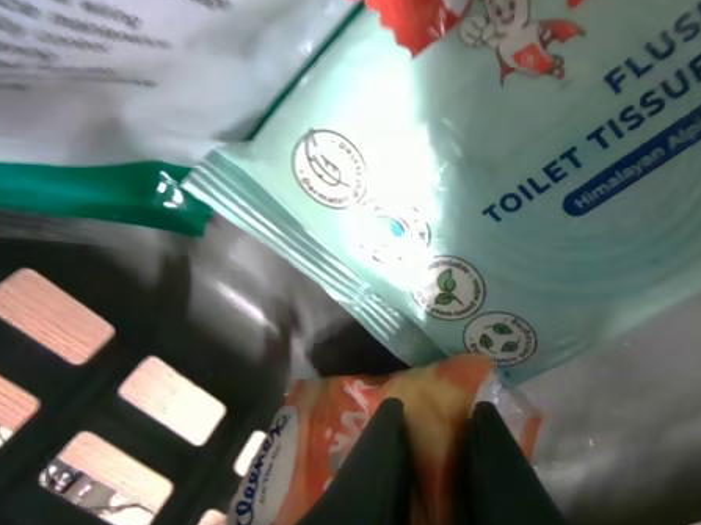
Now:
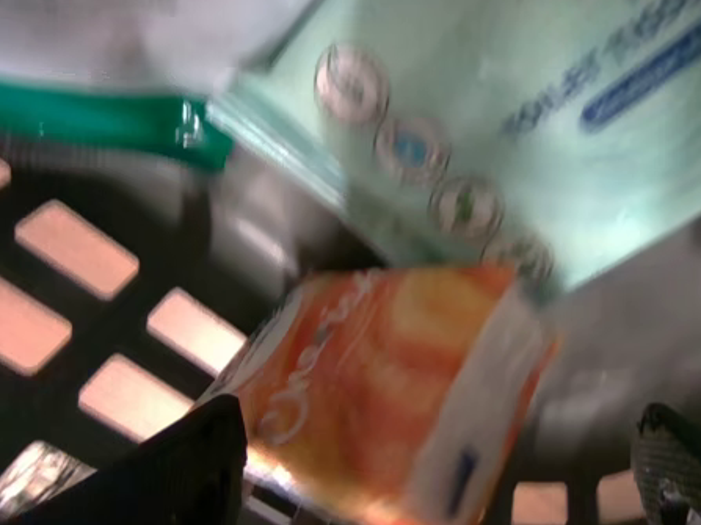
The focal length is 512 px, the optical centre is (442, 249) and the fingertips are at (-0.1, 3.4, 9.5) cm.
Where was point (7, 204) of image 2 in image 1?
out of view
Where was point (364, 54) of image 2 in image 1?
[343, 136]
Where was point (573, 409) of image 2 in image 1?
[558, 474]
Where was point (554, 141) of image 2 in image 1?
[535, 229]
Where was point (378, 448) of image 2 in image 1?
out of view
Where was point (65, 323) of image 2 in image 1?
[32, 397]
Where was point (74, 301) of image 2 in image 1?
[43, 371]
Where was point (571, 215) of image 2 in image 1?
[554, 299]
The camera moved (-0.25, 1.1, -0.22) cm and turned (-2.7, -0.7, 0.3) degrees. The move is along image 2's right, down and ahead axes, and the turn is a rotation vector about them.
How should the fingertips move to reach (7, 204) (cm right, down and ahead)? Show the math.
Same point in image 1: out of view, so can't triangulate
Depth by eye ≈ 11.9 cm
Right of the camera ≈ -10.3 cm
Down from the camera ≈ -1.1 cm
Offset = (right, down, depth) - fingertips = (-10.3, -1.1, 11.9) - (-0.1, 3.4, 9.5) = (-10.2, -4.5, 2.4) cm
Between the fingers? no
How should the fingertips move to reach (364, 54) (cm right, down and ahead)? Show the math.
Same point in image 1: (343, 136)
Lens distortion: small
Without the rotation = (343, 136) rotated by (2.7, 0.7, -0.3) degrees = (348, 111)
Disparity in y = 111 - 54 = 57 px
Pixels from centre = 111 - 249 = -138 px
Depth = (focal length * move down - pixels from centre * move ahead) / disparity = (512 * 1.1 - (-138) * (-0.22)) / 57 = (563.2 - 30.36) / 57 = 532.84 / 57 = 9.3 cm
Right of the camera = (x - centre x) * depth / focal length = (364 - 442) * 9.3 / 512 = -1.4 cm
Down from the camera = (y - centre y) * depth / focal length = (54 - 249) * 9.3 / 512 = -3.5 cm
Offset = (right, down, depth) - fingertips = (-1.4, -3.5, 9.3) - (-0.1, 3.4, 9.5) = (-1.3, -6.9, -0.2) cm
Between the fingers? no
